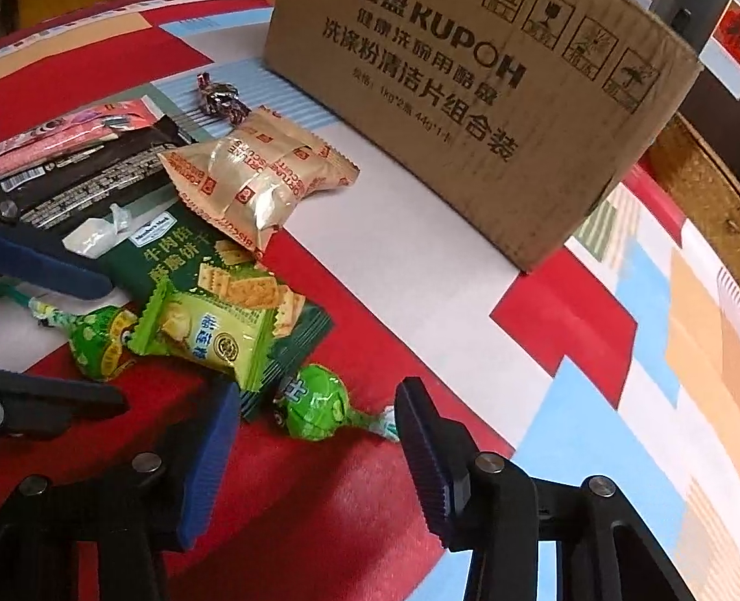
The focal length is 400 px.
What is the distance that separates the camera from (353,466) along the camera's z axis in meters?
0.133

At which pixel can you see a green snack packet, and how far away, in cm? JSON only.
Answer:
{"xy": [207, 331], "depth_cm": 11.6}

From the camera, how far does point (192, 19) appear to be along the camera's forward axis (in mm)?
275

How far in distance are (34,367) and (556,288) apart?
262 mm

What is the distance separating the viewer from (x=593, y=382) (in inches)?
7.62

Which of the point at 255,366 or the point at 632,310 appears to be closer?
the point at 255,366

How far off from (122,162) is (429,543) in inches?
7.99

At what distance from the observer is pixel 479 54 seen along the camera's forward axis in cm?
15.6

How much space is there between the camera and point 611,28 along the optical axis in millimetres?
110

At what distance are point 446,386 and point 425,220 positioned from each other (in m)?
0.092

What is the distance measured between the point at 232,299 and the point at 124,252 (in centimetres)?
4.8

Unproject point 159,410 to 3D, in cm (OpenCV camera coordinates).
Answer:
(-7.0, 3.9, 11.9)

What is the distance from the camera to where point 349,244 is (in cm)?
18.5

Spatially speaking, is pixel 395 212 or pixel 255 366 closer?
pixel 255 366

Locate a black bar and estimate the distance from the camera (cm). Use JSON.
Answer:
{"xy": [97, 179], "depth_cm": 13.8}

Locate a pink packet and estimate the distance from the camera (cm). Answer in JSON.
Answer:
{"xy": [71, 130], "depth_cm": 13.4}

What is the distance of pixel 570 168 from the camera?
0.161m

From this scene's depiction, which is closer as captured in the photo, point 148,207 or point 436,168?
point 148,207

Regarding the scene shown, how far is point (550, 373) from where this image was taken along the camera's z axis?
0.609ft

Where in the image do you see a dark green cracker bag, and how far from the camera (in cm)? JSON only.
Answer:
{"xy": [181, 260], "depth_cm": 13.9}

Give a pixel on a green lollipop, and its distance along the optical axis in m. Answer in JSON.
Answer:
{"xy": [100, 341], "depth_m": 0.102}

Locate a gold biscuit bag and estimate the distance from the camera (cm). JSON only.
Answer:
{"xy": [253, 179], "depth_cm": 14.5}

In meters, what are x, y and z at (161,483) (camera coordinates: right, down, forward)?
(-0.041, 0.038, 0.067)
